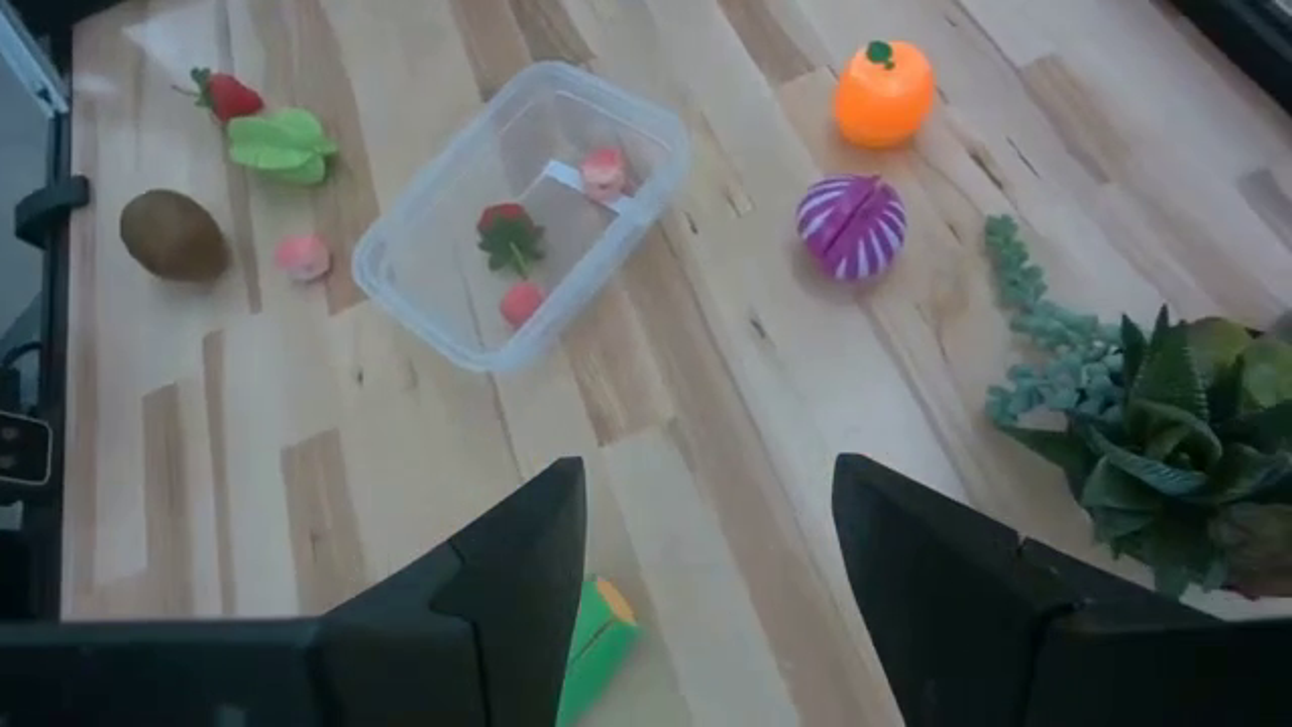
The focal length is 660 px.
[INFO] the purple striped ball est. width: 2.0 inches
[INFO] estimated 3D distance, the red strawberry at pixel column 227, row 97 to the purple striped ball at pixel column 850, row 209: 17.4 inches
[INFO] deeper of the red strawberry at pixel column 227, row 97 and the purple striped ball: The red strawberry
